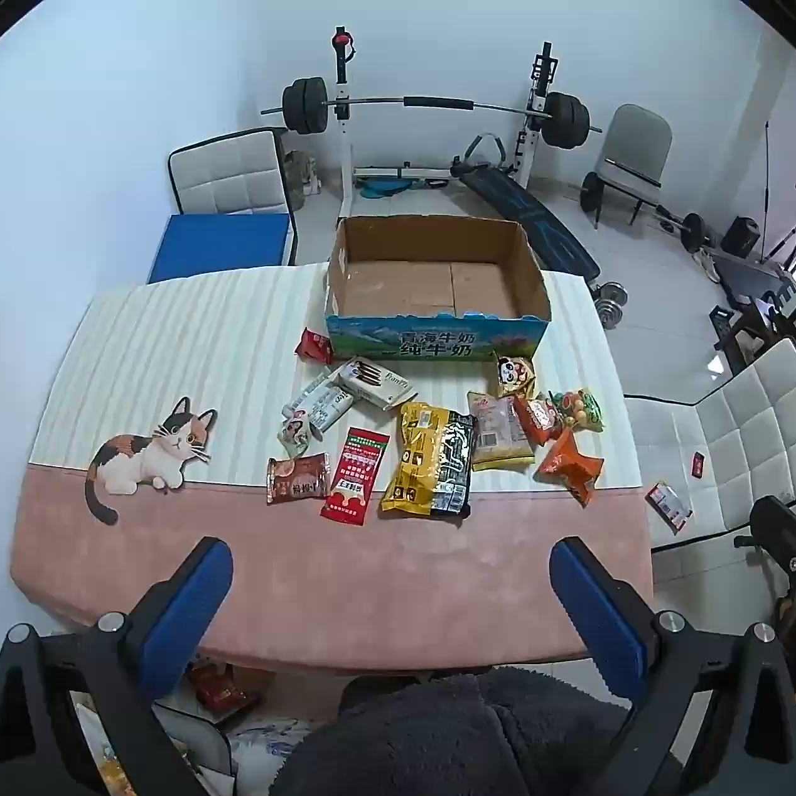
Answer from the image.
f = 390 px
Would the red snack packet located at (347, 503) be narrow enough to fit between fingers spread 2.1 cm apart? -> no
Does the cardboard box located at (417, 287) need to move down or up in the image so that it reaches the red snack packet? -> down
